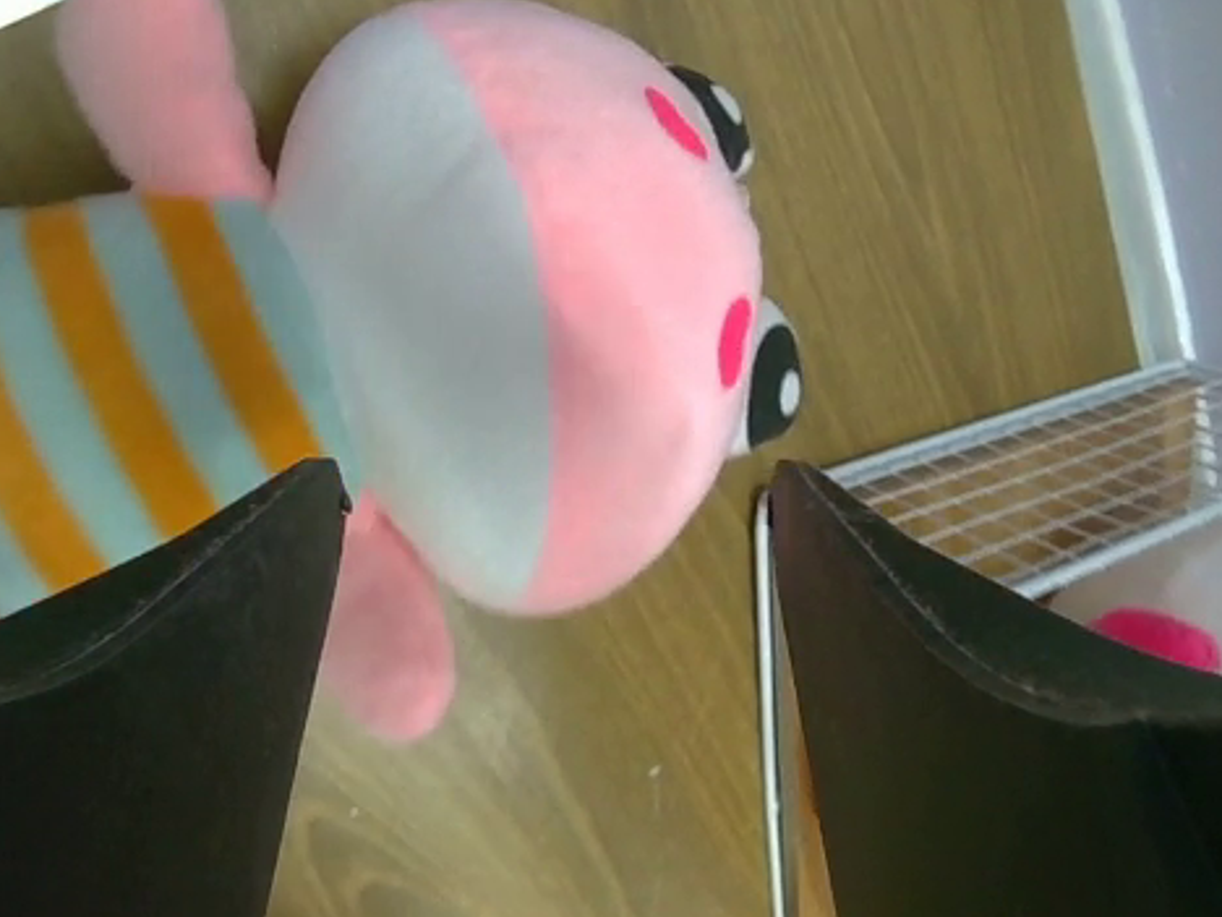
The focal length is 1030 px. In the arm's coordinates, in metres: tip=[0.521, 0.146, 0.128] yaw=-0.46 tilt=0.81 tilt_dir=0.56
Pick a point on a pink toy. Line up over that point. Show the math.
Pink toy: pixel (481, 296)
Going straight down, the gripper lands at: (490, 448)
Error right in the image ≈ 0.000 m
Error up in the image ≈ 0.025 m
Image right, in the arm's axes = (cos(yaw), sin(yaw)) = (cos(-0.46), sin(-0.46)) = (0.896, -0.444)
Image up, in the arm's axes = (-sin(yaw), cos(yaw)) = (0.444, 0.896)
Move = error right × image right + error up × image up = 0.000 × (0.896, -0.444) + 0.025 × (0.444, 0.896) = (0.011, 0.022) m
Target = tip + move = (0.521, 0.146) + (0.011, 0.022) = (0.532, 0.168) m
Length of the move = √(0.011² + 0.022²) = 0.025 m
Lined up before the move (within 0.02 m)? 0.025 ≥ 0.02, so no
